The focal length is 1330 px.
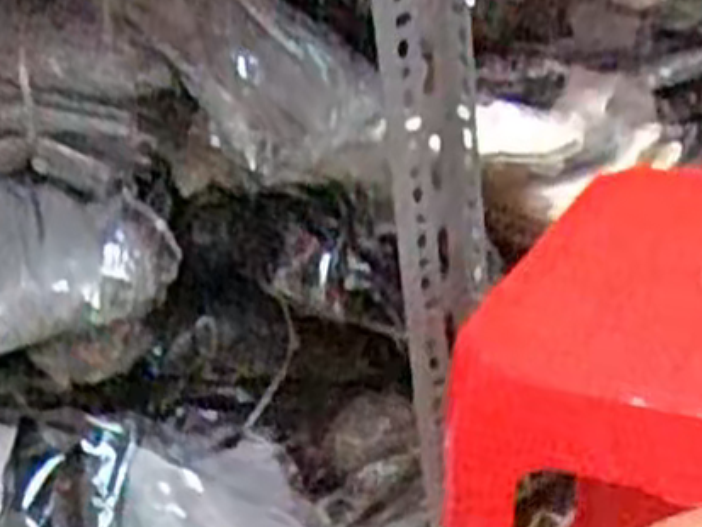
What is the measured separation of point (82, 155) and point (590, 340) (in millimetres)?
387

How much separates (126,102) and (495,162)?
0.285 m

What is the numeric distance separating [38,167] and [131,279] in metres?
0.100

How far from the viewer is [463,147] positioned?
96.8cm

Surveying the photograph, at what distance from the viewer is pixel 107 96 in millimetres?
945

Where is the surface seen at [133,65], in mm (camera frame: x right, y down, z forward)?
(-150, -136, 937)

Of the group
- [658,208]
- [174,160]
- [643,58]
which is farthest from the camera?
[643,58]

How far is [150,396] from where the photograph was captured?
1007 mm

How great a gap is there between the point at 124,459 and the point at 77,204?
0.186m

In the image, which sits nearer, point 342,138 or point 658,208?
point 658,208

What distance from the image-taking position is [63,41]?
0.921 meters

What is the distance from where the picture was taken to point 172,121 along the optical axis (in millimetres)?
962

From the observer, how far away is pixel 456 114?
3.157 feet

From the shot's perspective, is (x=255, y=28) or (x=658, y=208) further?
(x=255, y=28)

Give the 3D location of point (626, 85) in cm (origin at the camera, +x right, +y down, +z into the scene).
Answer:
(25.4, -16.4, 122.6)

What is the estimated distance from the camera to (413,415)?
1.120 m

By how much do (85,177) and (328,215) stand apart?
0.587 ft

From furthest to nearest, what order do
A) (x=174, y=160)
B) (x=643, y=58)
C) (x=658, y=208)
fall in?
(x=643, y=58) → (x=174, y=160) → (x=658, y=208)

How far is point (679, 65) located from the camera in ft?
4.080

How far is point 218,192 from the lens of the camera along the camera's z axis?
987 millimetres

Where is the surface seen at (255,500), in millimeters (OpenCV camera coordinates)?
(-74, 184, 1028)

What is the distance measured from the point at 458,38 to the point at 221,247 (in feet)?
0.765
